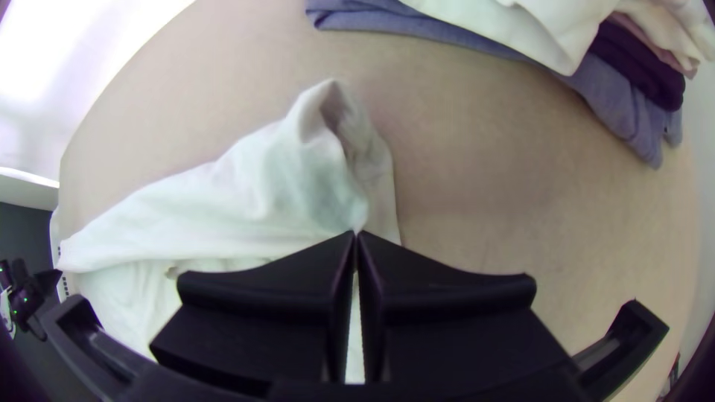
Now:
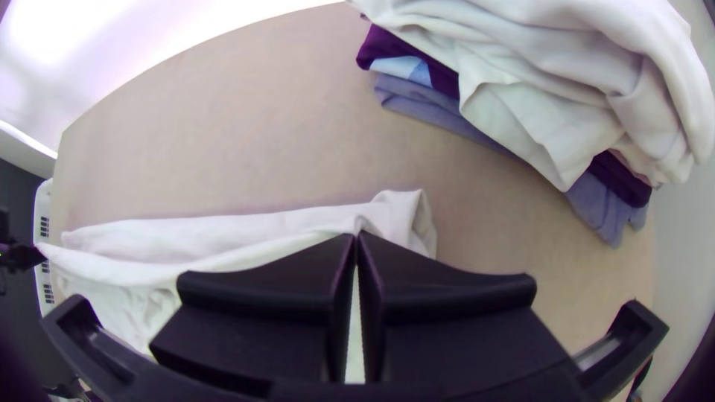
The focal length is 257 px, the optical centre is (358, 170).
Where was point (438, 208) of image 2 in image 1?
[398, 130]
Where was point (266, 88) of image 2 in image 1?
[205, 50]
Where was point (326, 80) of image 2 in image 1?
[259, 22]
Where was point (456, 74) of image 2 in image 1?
out of view
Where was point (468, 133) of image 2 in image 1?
[425, 32]
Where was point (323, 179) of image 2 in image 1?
[257, 123]
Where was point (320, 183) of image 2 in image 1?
[254, 128]
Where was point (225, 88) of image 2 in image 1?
[172, 63]
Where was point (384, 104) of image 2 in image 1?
[318, 25]
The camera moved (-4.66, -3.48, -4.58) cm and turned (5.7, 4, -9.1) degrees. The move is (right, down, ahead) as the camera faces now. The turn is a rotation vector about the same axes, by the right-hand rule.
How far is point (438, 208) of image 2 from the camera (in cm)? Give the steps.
Match in image 1: (398, 130)
Lens distortion: small
With the camera's turn undone = (398, 130) rotated by (-5.7, -4, 9.1) degrees = (383, 161)
Shift in x = 383 − 438 = -55 px
Pixels from centre = 383 − 358 = 25 px
Depth = (focal length × move right − pixels from centre × move ahead) ÷ shift = (257 × (-4.66) − 25 × (-4.58)) ÷ (-55) = (-1197.62 − (-114.5)) ÷ (-55) = -1083.12 ÷ (-55) = 19.7 cm
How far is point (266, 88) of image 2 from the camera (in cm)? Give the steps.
Match in image 1: (205, 50)
Lens distortion: too large to triangulate
Depth ≈ 23.8 cm
